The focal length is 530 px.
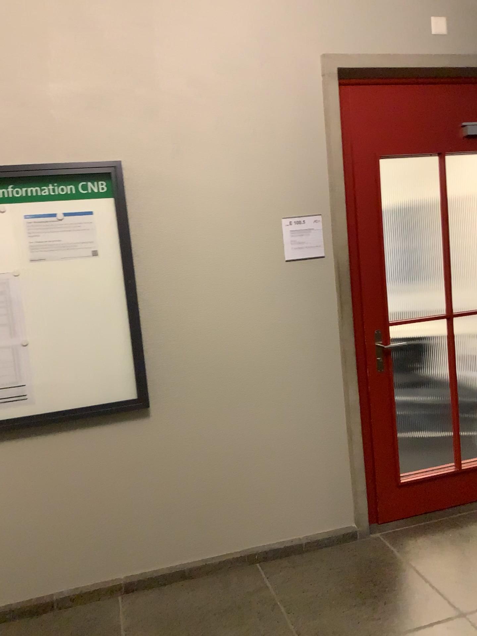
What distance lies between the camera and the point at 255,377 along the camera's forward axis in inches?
103

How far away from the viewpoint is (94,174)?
2.33 meters

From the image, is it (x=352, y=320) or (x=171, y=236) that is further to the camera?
(x=352, y=320)

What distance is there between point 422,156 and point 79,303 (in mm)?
1920

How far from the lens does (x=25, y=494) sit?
7.77ft

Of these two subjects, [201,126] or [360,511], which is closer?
[201,126]

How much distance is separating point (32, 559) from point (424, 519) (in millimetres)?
2022

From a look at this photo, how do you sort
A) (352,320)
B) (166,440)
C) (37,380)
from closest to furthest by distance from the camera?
(37,380)
(166,440)
(352,320)

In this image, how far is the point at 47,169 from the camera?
229cm

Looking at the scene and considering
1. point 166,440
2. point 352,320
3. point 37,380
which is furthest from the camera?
point 352,320

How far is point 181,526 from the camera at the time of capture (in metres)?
2.57

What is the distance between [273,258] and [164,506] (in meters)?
1.31

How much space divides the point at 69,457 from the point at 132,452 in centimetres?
28

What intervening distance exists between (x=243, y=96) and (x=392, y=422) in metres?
1.86

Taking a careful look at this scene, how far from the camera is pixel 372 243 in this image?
2.80 meters

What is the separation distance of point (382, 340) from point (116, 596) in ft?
5.95

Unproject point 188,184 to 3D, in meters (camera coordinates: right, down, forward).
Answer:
(-0.23, -0.59, 2.47)

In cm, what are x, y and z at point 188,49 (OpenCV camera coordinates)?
(-22, -120, 242)

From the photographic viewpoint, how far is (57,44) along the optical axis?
2273mm

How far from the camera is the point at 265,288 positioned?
2.59 metres

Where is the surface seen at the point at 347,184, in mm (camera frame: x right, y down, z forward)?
(570, -657, 2727)

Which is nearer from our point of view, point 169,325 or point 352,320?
point 169,325

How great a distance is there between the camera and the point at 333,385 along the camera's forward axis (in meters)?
2.73
